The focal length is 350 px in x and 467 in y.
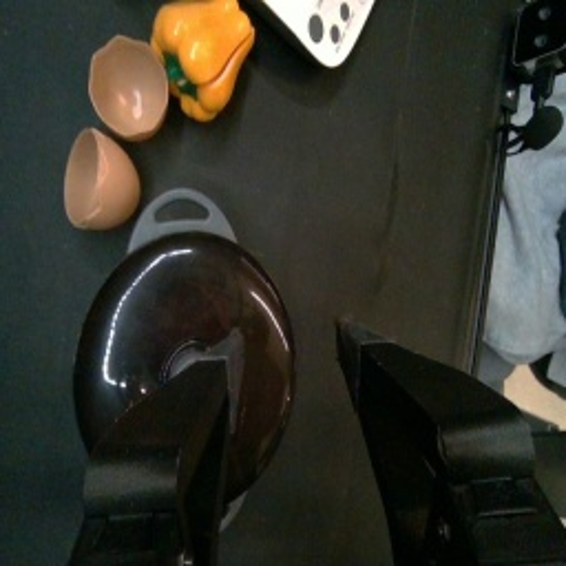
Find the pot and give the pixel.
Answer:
[191, 354]

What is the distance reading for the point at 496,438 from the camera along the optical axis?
0.235 feet

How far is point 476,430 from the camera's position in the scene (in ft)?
0.237

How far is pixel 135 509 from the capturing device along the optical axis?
6.8 centimetres

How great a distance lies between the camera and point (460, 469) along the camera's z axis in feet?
0.233

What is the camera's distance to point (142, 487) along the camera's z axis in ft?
0.224

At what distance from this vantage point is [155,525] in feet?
0.224
